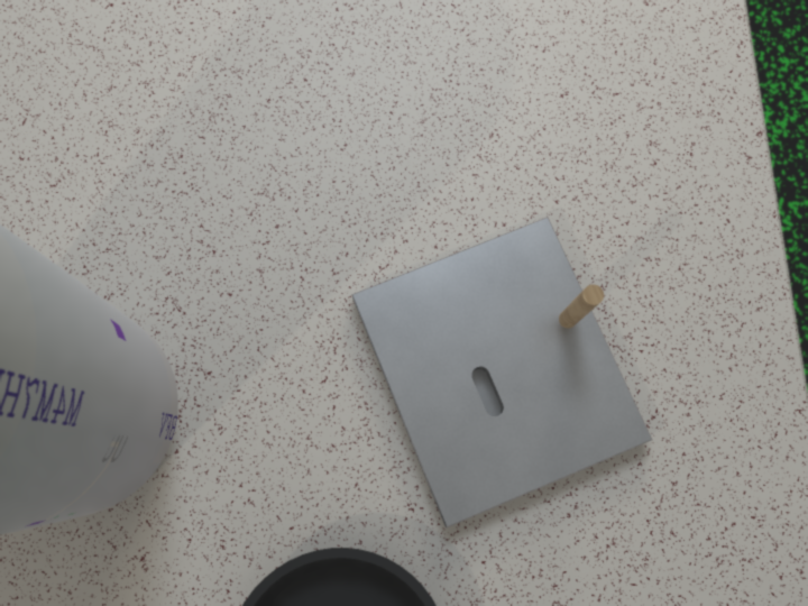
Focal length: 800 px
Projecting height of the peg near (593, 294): 45 millimetres
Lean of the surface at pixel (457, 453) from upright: 90°
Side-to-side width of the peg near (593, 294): 7 millimetres
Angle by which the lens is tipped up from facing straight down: 12°
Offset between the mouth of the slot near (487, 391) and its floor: 8 millimetres
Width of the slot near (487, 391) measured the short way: 7 millimetres
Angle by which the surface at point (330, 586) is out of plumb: 90°
